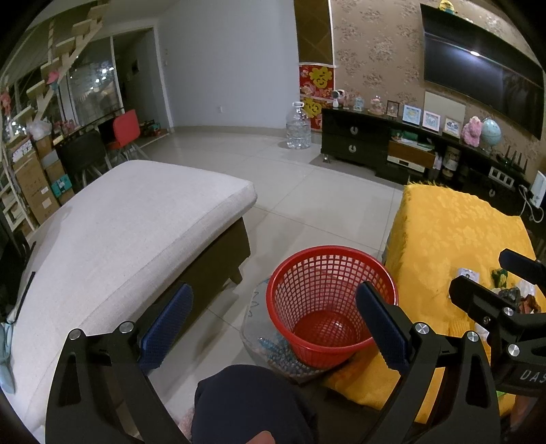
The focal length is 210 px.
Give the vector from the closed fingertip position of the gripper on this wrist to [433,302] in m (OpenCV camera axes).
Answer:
(0.278, 0.094, 0.140)

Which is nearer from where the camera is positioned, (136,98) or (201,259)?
(201,259)

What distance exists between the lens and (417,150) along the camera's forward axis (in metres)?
1.122

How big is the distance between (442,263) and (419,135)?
1.241 meters

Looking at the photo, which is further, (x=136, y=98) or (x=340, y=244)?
(x=136, y=98)

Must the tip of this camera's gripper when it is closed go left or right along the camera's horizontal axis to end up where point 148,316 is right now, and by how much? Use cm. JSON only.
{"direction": "left", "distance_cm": 5.1}

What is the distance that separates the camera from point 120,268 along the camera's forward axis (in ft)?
1.096

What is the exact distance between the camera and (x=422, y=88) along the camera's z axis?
106.4cm

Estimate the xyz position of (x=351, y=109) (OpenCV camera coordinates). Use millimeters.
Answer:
(547, -825, 1243)

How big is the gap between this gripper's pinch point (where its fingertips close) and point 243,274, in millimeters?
735

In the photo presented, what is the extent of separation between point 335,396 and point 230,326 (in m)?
0.421

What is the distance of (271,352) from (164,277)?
270 mm

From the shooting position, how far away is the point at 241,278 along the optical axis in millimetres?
806

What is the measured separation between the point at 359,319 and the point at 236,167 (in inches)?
58.74

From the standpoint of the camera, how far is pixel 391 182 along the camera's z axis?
1.299 meters

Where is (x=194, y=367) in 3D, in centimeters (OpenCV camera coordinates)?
(-26.0, 45.9, 54.7)

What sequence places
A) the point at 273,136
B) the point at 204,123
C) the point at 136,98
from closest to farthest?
the point at 273,136 → the point at 204,123 → the point at 136,98

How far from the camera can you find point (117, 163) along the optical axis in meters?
1.900

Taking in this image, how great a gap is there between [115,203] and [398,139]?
1.598 meters

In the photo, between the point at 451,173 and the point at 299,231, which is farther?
the point at 451,173

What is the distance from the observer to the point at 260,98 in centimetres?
199.4

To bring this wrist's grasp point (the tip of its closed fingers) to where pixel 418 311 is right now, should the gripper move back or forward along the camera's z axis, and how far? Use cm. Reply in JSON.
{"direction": "forward", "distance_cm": 13.5}

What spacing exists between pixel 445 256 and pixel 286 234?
731mm

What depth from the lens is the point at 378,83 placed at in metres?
1.268

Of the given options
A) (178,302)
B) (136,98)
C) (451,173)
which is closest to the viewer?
(178,302)

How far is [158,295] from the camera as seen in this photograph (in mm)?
387

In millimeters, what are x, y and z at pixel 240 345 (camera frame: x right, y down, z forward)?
(-108, 385, 611)
